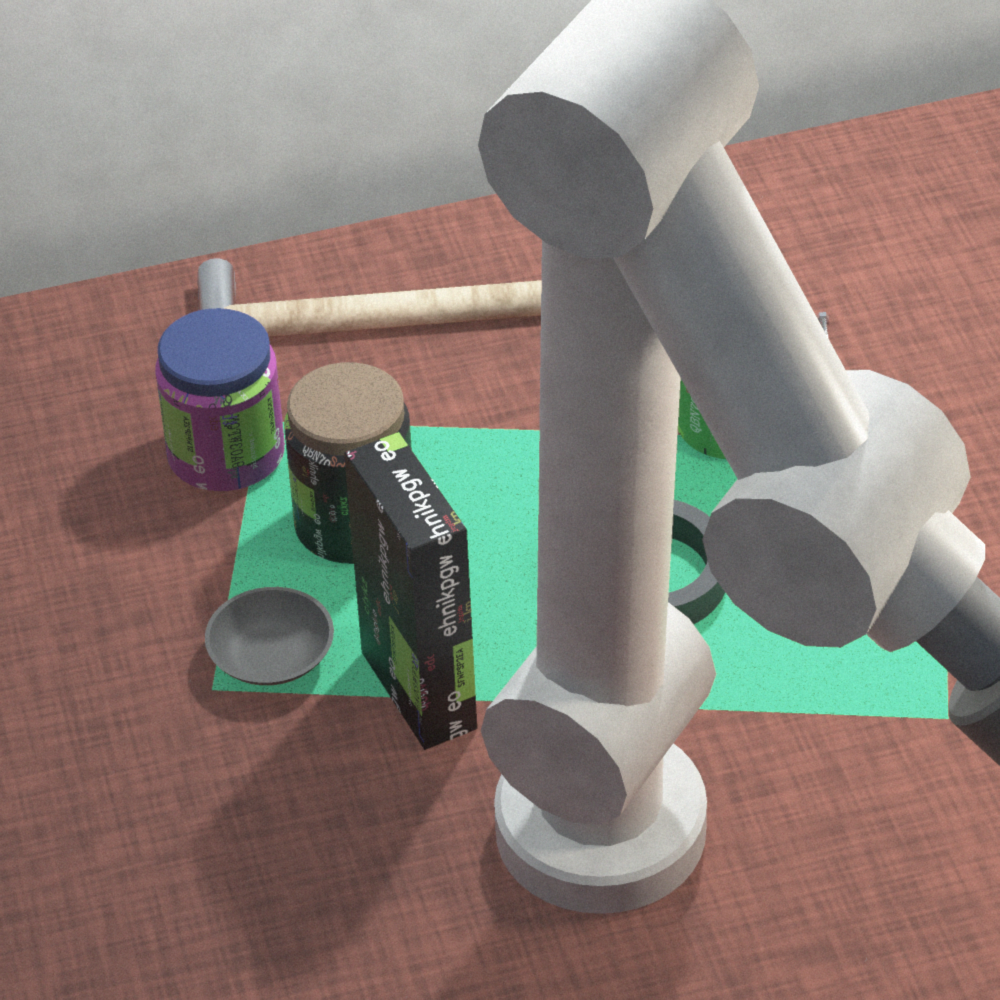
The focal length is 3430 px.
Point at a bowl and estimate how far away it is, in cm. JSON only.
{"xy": [269, 635], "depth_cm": 223.7}
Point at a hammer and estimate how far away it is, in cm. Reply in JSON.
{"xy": [370, 305], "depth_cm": 242.9}
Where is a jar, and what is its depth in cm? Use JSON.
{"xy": [320, 442], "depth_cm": 220.5}
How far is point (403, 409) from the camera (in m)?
2.229
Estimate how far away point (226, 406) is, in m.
2.273
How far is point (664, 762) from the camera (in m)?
2.112
